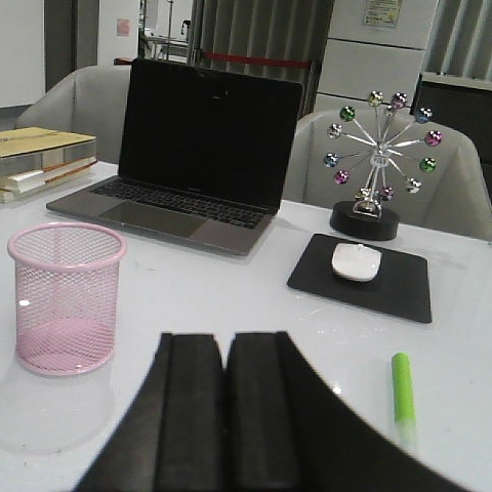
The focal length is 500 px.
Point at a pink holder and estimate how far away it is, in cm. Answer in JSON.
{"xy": [72, 317], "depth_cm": 38.3}
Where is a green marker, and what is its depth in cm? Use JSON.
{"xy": [402, 381], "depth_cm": 42.6}
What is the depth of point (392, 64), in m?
3.005
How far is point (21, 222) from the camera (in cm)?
68.0
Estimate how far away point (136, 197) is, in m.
0.803
